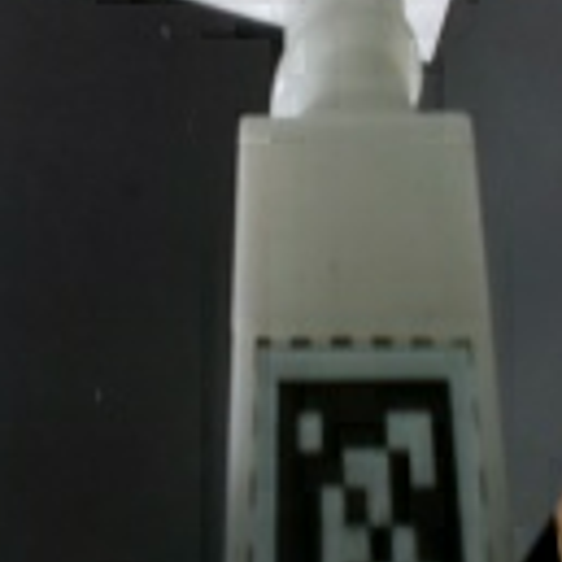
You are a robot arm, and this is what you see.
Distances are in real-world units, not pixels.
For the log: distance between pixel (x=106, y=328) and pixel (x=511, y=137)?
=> 174 millimeters
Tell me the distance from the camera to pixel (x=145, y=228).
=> 272 millimeters
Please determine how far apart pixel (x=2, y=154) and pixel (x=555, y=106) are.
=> 199 millimeters
